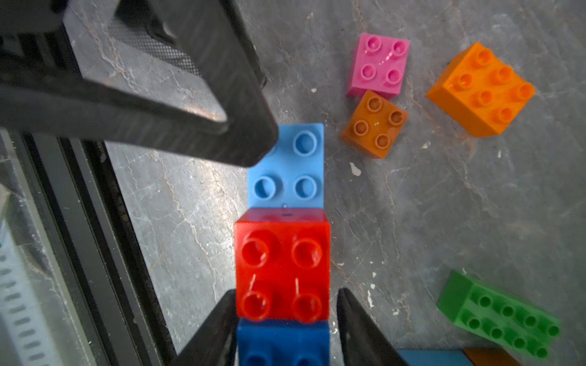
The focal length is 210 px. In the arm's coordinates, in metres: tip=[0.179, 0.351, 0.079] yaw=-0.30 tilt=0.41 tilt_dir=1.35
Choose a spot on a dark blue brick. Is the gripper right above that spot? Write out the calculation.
Dark blue brick: pixel (282, 342)
Going straight down, the gripper lands at: (288, 299)
Offset right in the image: about -0.001 m
Offset up in the image: about 0.000 m
Image right, in the arm's axes = (cos(yaw), sin(yaw)) = (cos(-0.30), sin(-0.30)) = (0.955, -0.296)
Image up, in the arm's axes = (-sin(yaw), cos(yaw)) = (0.296, 0.955)
Move = offset right * image right + offset up * image up = -0.001 * (0.955, -0.296) + 0.000 * (0.296, 0.955) = (-0.001, 0.000) m
Goal = tip + move = (0.179, 0.351) + (-0.001, 0.000) = (0.178, 0.351) m
Length of the move = sqrt((-0.001)^2 + 0.000^2) = 0.001 m
Lined up (within 0.02 m)? 0.001 < 0.02, so yes
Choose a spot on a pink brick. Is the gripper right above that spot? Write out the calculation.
Pink brick: pixel (377, 66)
Going straight down, the gripper lands at: (288, 299)
Offset right in the image: about 0.054 m
Offset up in the image: about 0.119 m
Image right, in the arm's axes = (cos(yaw), sin(yaw)) = (cos(-0.30), sin(-0.30)) = (0.955, -0.296)
Image up, in the arm's axes = (-sin(yaw), cos(yaw)) = (0.296, 0.955)
Move = offset right * image right + offset up * image up = 0.054 * (0.955, -0.296) + 0.119 * (0.296, 0.955) = (0.087, 0.098) m
Goal = tip + move = (0.179, 0.351) + (0.087, 0.098) = (0.266, 0.449) m
Length of the move = sqrt(0.087^2 + 0.098^2) = 0.131 m
Lined up (within 0.02 m)? 0.131 >= 0.02, so no
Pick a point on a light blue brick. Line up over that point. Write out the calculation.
Light blue brick: pixel (285, 168)
Going straight down, the gripper lands at: (288, 299)
Offset right in the image: about -0.002 m
Offset up in the image: about 0.057 m
Image right, in the arm's axes = (cos(yaw), sin(yaw)) = (cos(-0.30), sin(-0.30)) = (0.955, -0.296)
Image up, in the arm's axes = (-sin(yaw), cos(yaw)) = (0.296, 0.955)
Move = offset right * image right + offset up * image up = -0.002 * (0.955, -0.296) + 0.057 * (0.296, 0.955) = (0.015, 0.055) m
Goal = tip + move = (0.179, 0.351) + (0.015, 0.055) = (0.194, 0.406) m
Length of the move = sqrt(0.015^2 + 0.055^2) = 0.057 m
Lined up before the move (within 0.02 m)? 0.057 >= 0.02, so no
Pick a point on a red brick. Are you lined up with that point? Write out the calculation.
Red brick: pixel (282, 263)
Going straight down, the gripper lands at: (288, 299)
Offset right in the image: about -0.002 m
Offset up in the image: about 0.026 m
Image right, in the arm's axes = (cos(yaw), sin(yaw)) = (cos(-0.30), sin(-0.30)) = (0.955, -0.296)
Image up, in the arm's axes = (-sin(yaw), cos(yaw)) = (0.296, 0.955)
Move = offset right * image right + offset up * image up = -0.002 * (0.955, -0.296) + 0.026 * (0.296, 0.955) = (0.006, 0.025) m
Goal = tip + move = (0.179, 0.351) + (0.006, 0.025) = (0.185, 0.376) m
Length of the move = sqrt(0.006^2 + 0.025^2) = 0.026 m
Lined up (within 0.02 m)? 0.026 >= 0.02, so no
